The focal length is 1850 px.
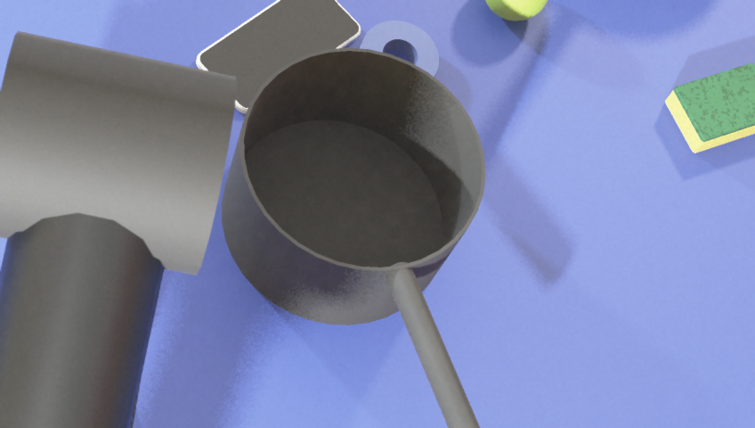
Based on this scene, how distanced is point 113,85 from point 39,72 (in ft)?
0.11

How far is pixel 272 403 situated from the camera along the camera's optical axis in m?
1.48

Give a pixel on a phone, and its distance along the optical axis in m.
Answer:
(277, 42), 1.623 m

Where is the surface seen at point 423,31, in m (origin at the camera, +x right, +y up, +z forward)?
(0.041, 0.163, 1.650)

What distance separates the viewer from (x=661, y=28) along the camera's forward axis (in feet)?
5.70

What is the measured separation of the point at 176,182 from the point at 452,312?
73.1 centimetres

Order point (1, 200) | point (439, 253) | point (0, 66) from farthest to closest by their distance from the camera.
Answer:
1. point (0, 66)
2. point (439, 253)
3. point (1, 200)

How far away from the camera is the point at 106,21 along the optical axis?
1602 millimetres

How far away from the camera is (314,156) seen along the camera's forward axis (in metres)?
1.58

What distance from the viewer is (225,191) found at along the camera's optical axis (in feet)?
5.00

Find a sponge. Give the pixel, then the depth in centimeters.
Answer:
(716, 108), 167.7 centimeters

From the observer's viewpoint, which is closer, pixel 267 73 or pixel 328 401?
pixel 328 401

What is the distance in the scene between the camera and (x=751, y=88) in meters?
1.70

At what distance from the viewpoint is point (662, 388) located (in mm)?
1568

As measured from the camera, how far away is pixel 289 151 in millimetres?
1582

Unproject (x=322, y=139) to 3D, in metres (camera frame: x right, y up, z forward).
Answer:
(-0.047, 0.064, 1.595)

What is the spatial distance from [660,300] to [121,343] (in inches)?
32.76

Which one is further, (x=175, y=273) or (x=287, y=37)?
(x=287, y=37)

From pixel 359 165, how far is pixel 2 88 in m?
0.77
